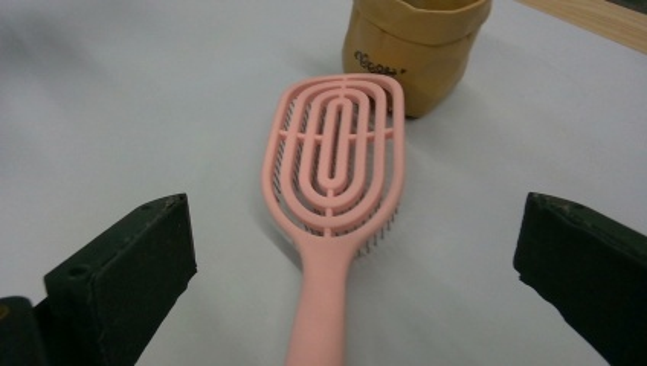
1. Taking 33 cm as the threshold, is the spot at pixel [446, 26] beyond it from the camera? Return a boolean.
false
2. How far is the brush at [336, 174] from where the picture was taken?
around 16.6 cm
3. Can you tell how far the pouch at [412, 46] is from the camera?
around 18.1 cm
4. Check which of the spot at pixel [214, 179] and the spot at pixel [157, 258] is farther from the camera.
the spot at pixel [214, 179]
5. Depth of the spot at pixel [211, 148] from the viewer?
around 21.9 cm
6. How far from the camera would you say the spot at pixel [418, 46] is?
around 18.0 cm
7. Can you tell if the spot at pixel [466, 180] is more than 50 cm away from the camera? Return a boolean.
false
